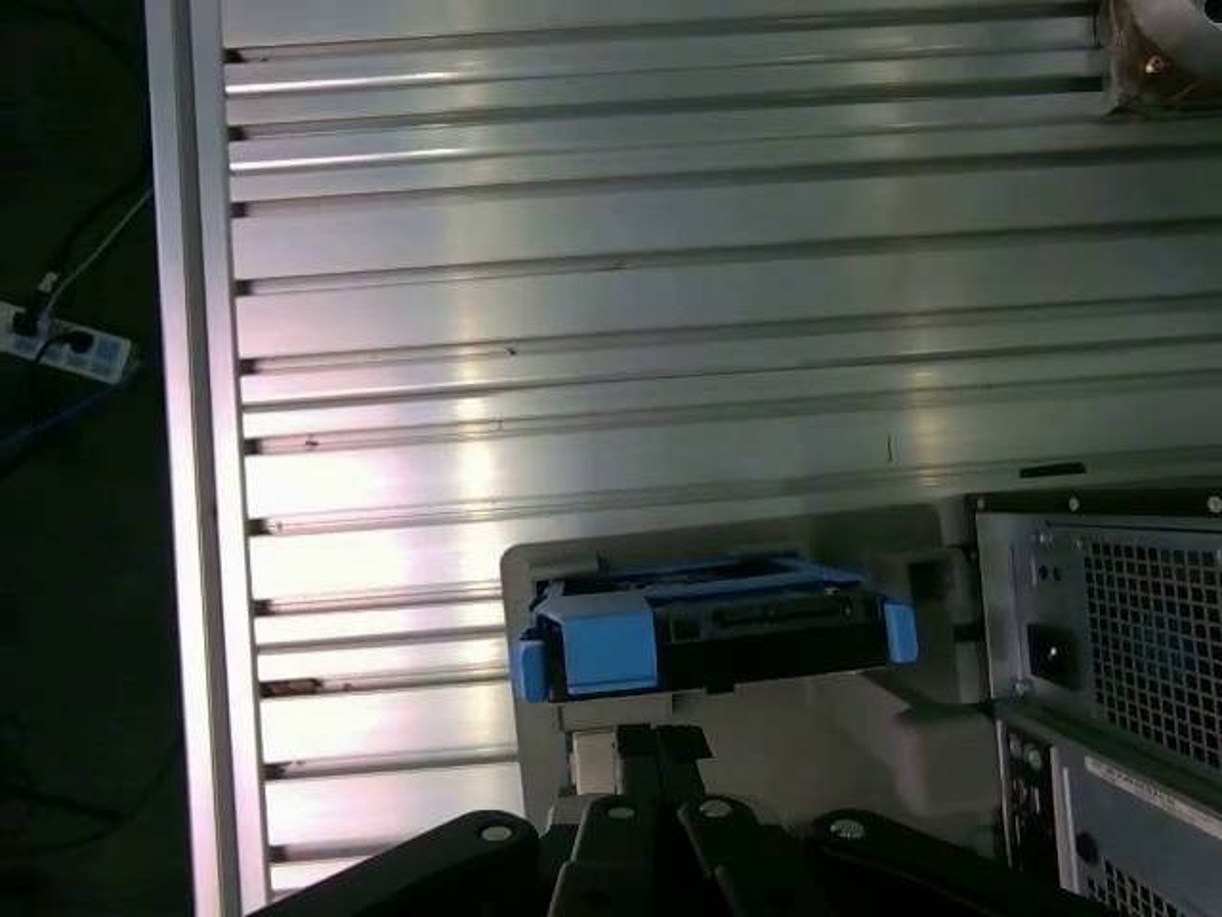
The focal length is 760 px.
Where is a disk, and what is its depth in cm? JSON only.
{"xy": [736, 642], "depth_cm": 22.0}
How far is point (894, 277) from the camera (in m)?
0.38
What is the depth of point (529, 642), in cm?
21.5
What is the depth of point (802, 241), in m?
0.38
